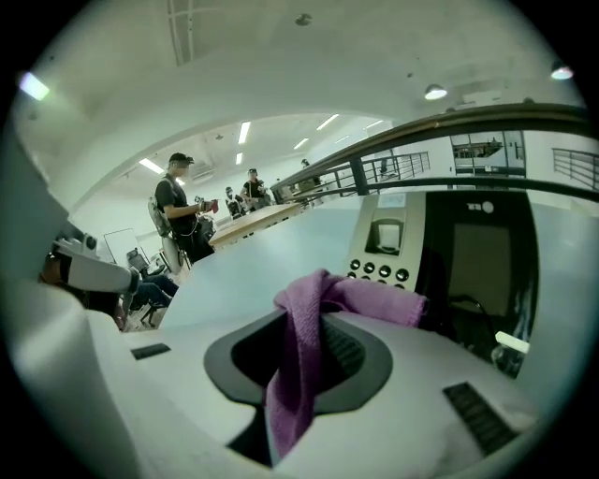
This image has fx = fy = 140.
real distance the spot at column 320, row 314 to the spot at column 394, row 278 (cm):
5.9
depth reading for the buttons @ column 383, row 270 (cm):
9.7
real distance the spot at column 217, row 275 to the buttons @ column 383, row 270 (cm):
37.2
